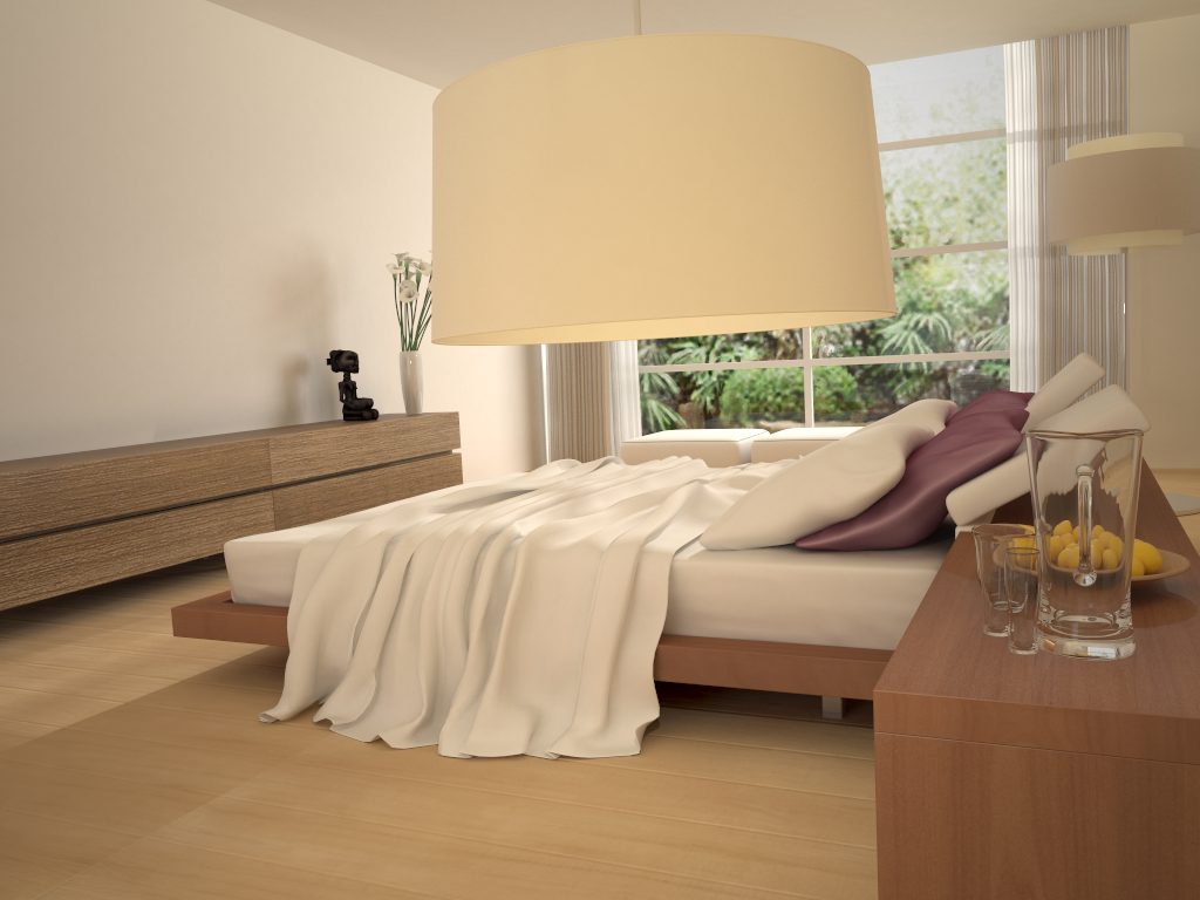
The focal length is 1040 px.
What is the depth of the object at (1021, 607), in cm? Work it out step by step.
Edge pixels: (1021, 547), (1020, 654)
Actual size ≈ 15.9 cm
Size in the image = sqrt((1021 - 1020)^2 + (654 - 547)^2) = 107 px
Depth = focal length * actual size / size in the image = 1040 * 15.9 / 107 = 154.5 cm
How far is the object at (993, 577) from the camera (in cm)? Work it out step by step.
Edge pixels: (991, 534), (990, 635)
Actual size ≈ 16.0 cm
Size in the image = sqrt((991 - 990)^2 + (635 - 534)^2) = 101 px
Depth = focal length * actual size / size in the image = 1040 * 16.0 / 101 = 164.8 cm
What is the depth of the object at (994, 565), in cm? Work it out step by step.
Edge pixels: (1000, 523), (1000, 597)
Actual size ≈ 12.6 cm
Size in the image = 597 - 523 = 74 px
Depth = focal length * actual size / size in the image = 1040 * 12.6 / 74 = 177.1 cm
